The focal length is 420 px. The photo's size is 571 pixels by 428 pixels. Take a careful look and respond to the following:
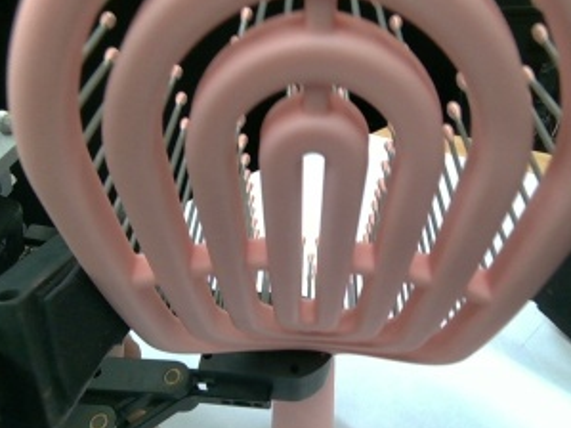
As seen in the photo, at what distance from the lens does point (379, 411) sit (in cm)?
22.2

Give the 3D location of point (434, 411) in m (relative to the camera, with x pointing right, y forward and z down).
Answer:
(0.079, 0.216, 0.105)

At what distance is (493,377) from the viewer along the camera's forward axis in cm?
22.7

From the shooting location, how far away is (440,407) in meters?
0.217

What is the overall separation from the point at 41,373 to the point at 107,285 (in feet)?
0.053

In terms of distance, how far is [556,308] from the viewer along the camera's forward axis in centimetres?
8.2

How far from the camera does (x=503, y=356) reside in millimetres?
237

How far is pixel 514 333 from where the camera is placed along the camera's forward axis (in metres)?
0.249

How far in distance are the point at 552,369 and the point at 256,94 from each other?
25.1 centimetres

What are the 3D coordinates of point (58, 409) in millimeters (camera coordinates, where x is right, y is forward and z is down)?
(-36, 67, 31)

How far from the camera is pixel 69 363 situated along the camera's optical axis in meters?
0.069

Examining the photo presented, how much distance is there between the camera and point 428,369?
238 millimetres

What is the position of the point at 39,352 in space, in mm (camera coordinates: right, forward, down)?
(-36, 62, 20)

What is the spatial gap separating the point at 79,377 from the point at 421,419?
0.195 metres

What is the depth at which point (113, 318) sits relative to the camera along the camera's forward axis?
3.22 inches
